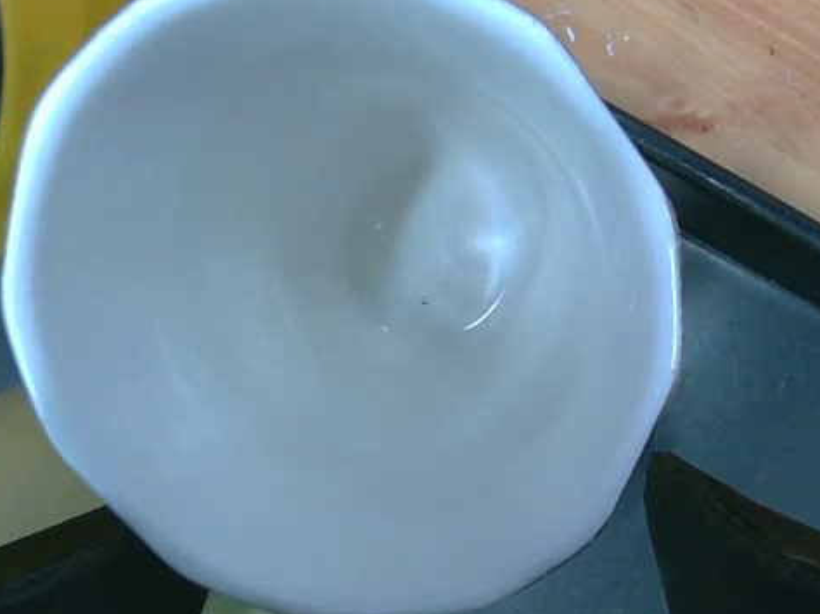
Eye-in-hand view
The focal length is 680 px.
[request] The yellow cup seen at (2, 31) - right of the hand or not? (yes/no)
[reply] no
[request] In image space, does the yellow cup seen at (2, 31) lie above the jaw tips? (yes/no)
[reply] yes
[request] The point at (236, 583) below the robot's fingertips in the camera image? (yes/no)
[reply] yes
